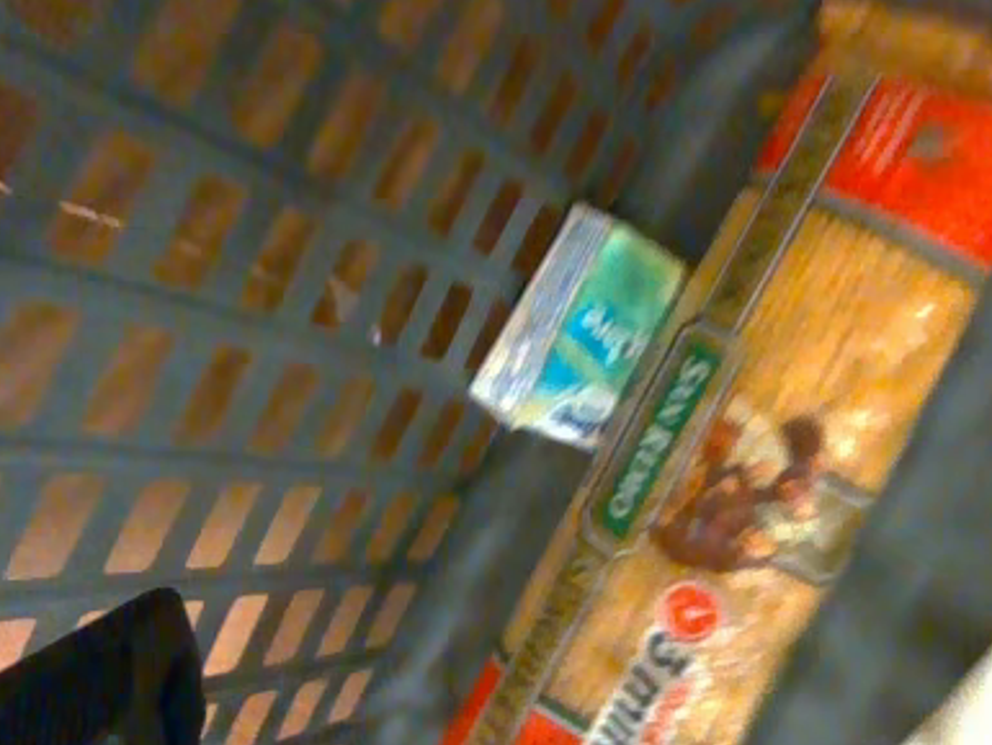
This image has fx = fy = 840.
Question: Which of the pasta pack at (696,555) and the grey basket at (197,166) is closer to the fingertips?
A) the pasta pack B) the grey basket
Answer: B

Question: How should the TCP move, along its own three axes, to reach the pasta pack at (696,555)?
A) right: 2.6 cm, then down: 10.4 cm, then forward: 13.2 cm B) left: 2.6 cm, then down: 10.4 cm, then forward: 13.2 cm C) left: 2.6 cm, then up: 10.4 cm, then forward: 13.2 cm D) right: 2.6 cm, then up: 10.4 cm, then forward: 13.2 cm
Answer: A

